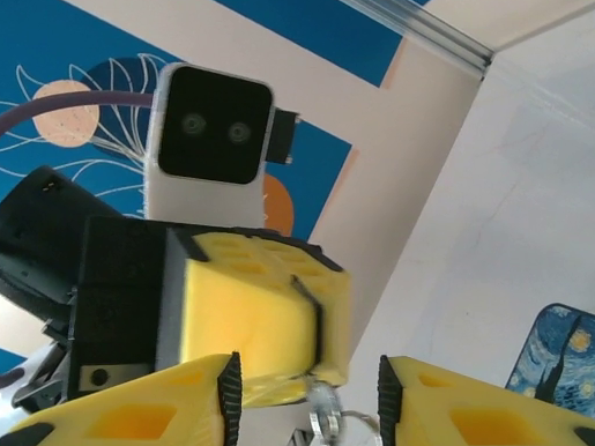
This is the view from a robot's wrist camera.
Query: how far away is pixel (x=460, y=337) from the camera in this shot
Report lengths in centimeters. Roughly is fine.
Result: It's roughly 49 centimeters from the lens.
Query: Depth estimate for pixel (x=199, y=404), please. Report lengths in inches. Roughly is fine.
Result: About 3 inches from the camera.
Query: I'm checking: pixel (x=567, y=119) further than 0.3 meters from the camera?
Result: Yes.
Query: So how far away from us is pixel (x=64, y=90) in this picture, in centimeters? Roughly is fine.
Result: Somewhere near 69 centimeters.
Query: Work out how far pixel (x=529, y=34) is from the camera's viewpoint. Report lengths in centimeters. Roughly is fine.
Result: 65 centimeters or so.
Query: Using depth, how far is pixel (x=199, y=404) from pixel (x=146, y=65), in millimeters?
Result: Around 725 millimeters.
